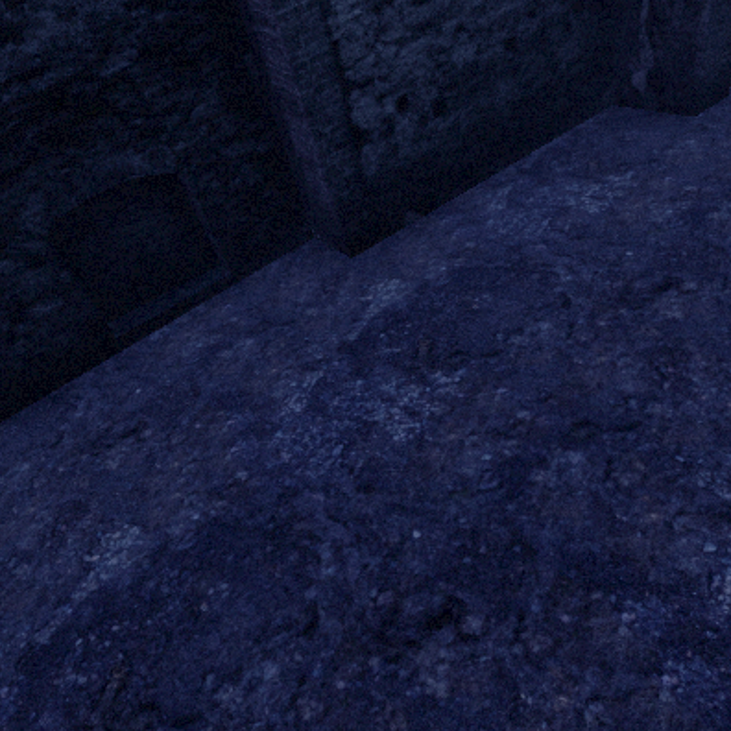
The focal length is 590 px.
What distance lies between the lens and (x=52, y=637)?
3.79 metres

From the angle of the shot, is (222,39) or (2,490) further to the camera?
(222,39)

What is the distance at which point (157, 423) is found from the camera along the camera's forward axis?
17.2 feet

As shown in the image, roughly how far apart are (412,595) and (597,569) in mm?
1055

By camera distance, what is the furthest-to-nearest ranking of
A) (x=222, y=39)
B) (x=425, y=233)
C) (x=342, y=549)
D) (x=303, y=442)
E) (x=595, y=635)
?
(x=425, y=233) → (x=222, y=39) → (x=303, y=442) → (x=342, y=549) → (x=595, y=635)

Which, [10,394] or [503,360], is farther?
[10,394]

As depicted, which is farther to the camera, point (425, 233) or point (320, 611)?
point (425, 233)

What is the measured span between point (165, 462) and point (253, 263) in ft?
9.31

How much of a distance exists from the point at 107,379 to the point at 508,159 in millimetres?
5149

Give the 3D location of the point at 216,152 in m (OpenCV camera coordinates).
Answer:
(-1.48, -2.08, 6.11)

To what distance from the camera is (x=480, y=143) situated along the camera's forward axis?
689 cm

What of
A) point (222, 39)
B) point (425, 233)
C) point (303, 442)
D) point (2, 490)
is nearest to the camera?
point (303, 442)

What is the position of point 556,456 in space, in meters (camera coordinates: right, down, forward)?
(1.27, 0.62, 3.87)

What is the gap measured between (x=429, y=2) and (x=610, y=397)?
4143mm

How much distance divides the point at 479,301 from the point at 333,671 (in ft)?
11.1

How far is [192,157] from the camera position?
5.99m

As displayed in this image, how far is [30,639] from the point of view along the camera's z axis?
3.82 m

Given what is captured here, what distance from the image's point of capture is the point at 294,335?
18.8 feet

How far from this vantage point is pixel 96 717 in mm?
3284

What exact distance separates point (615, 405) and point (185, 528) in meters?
3.18

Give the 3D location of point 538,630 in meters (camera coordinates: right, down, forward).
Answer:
(0.92, 1.43, 3.04)

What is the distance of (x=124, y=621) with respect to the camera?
3.74 m

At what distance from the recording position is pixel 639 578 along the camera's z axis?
3111 millimetres
